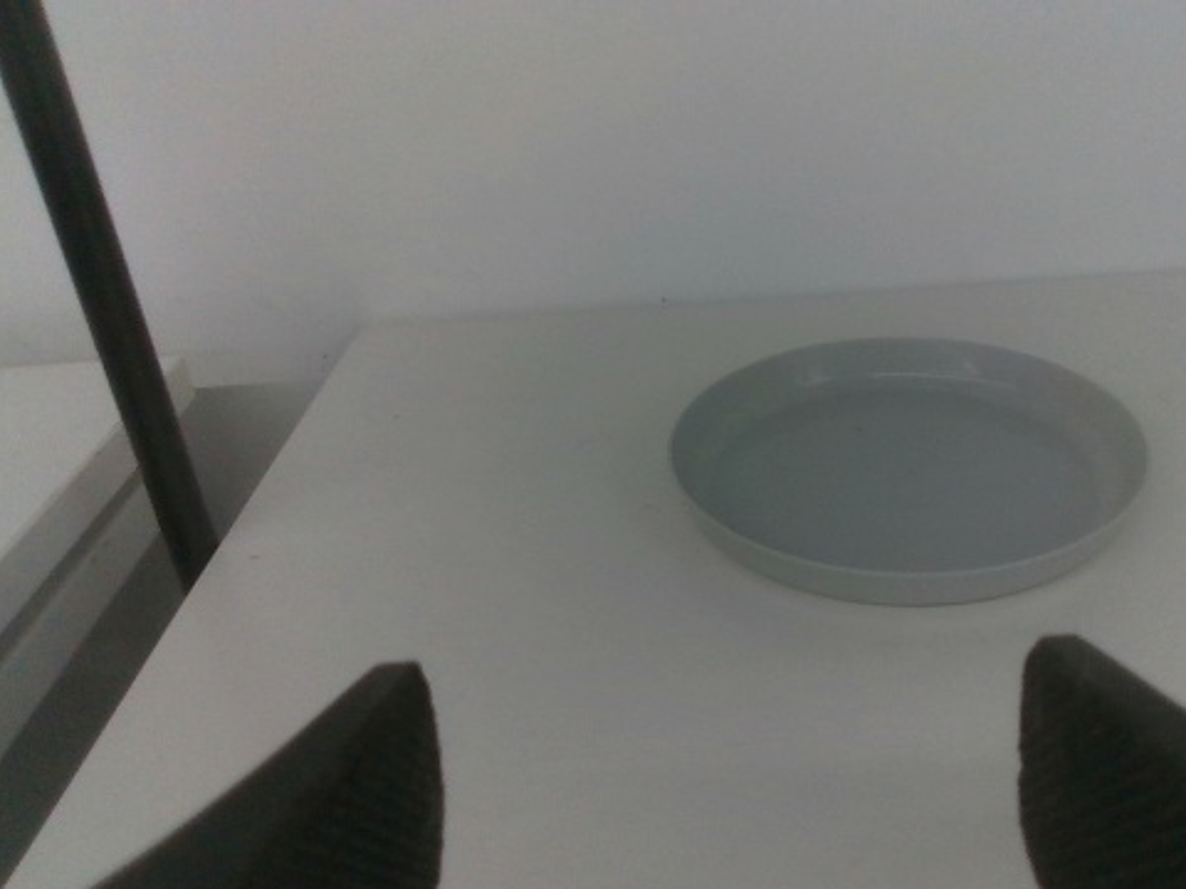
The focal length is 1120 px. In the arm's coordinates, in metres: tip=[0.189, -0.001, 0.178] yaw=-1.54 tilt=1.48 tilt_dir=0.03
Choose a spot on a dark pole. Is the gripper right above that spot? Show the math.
Dark pole: pixel (21, 40)
Spot straight below the gripper: below the picture
Error right in the picture ≈ -0.212 m
Error up in the picture ≈ 0.282 m
Picture right, in the arm's axes = (cos(yaw), sin(yaw)) = (cos(-1.54), sin(-1.54)) = (0.031, -1.000)
Picture up, in the arm's axes = (-sin(yaw), cos(yaw)) = (1.000, 0.031)
Move = error right × picture right + error up × picture up = -0.212 × (0.031, -1.000) + 0.282 × (1.000, 0.031) = (0.275, 0.221) m
New position = tip + move = (0.189, -0.001) + (0.275, 0.221) = (0.464, 0.220) m
Distance to move = √(0.275² + 0.221²) = 0.353 m
Lined up (within 0.02 m)? 0.353 ≥ 0.02, so no
